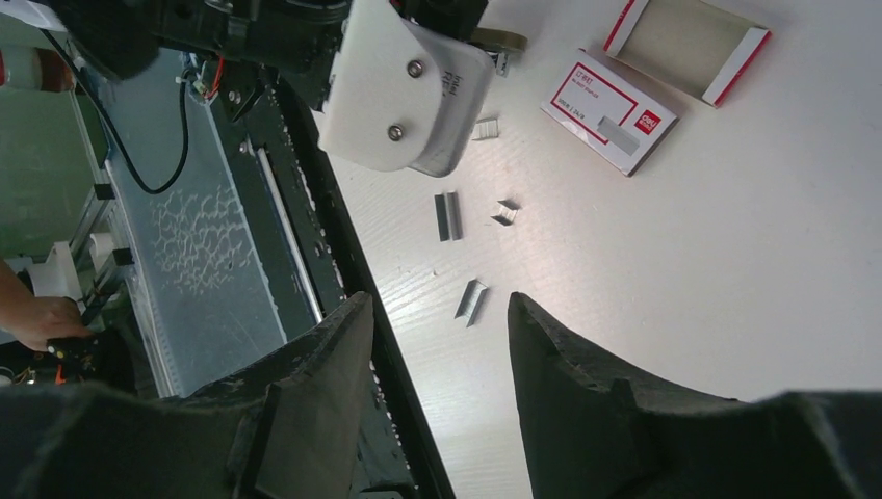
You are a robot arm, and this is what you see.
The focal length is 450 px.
Q1. Would the tool's pointing direction hit within 40 millimeters of the box seen at (614, 116)? (yes/no)
A1. No

Q2. If the hand keeps moving straight where it points, how far until the fingertips are level with the box seen at (614, 116)? No need to be exact.
A2. ~128 millimeters

